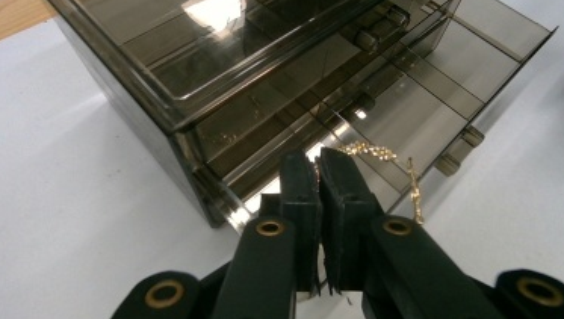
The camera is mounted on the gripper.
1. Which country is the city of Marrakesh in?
Marrakesh is in Morocco.
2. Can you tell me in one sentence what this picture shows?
A black two-fingered gripper is at work beside a smoky, see-through drawer organizer on a white surface, with a gold-colored chain hanging over the edge of a drawer.
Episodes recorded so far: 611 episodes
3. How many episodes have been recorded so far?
So far, 611 episodes have been recorded.
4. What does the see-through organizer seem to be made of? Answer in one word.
Plastic
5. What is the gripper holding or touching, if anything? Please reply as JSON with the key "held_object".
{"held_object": "gold-colored chain"}
6. Tell me how far into the scene the surface at (514, 179) sits, measured from the camera. Give it in centimetres. A rough figure will do.
22 cm
